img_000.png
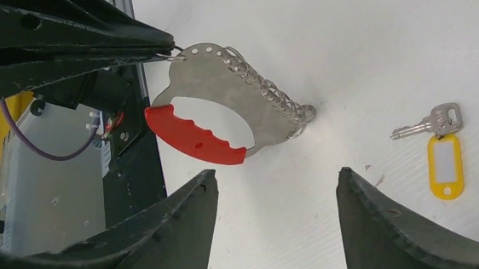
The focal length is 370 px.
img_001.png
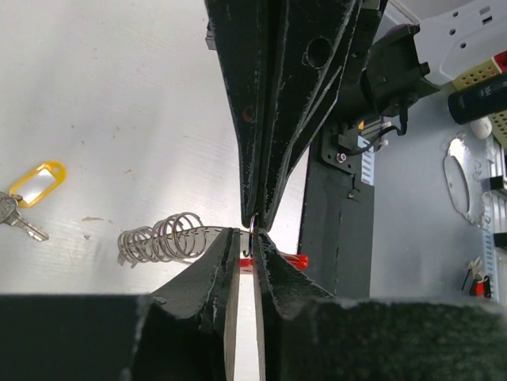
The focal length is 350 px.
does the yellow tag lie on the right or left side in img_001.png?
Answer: left
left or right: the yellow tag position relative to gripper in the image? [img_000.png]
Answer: right
